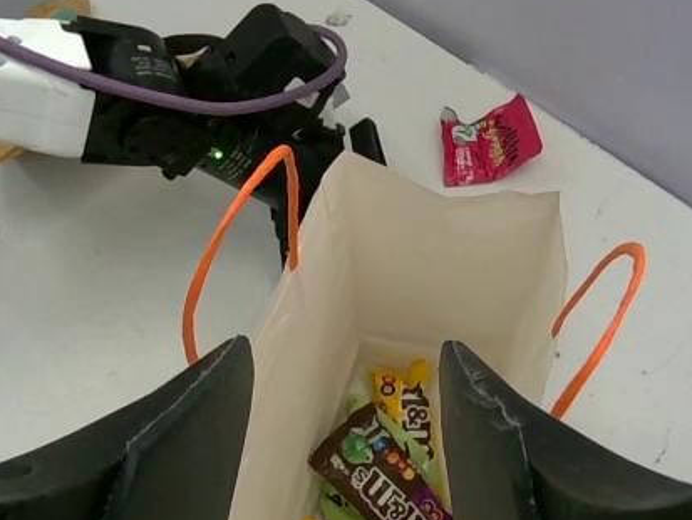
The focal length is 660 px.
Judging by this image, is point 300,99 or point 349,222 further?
point 300,99

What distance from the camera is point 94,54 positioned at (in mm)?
392

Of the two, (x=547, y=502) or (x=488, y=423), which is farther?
(x=488, y=423)

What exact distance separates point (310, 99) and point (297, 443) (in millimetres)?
221

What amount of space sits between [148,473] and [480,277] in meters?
0.308

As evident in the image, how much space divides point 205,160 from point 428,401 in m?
0.244

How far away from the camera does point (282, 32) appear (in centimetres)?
40.8

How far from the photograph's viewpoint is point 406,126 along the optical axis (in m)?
0.694

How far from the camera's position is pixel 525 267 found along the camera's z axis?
349mm

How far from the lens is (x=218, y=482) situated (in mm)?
119

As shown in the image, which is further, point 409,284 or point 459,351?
point 409,284

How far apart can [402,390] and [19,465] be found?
442 millimetres

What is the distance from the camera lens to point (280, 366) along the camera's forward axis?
1.042 feet

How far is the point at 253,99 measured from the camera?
421 mm

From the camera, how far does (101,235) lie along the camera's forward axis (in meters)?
0.632

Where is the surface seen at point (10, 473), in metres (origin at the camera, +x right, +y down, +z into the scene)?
(-0.038, 0.025, 0.075)

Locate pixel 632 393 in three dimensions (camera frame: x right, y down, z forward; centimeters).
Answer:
(23.8, 11.1, 53.0)

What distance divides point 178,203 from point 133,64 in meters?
0.262

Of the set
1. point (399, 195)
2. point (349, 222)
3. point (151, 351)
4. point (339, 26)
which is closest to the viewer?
point (399, 195)

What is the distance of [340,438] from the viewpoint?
0.462 metres

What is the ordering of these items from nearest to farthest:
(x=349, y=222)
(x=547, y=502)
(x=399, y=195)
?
(x=547, y=502) < (x=399, y=195) < (x=349, y=222)

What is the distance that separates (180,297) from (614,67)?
0.455 metres

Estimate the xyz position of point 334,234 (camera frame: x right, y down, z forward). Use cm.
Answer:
(-0.6, -1.4, 35.3)
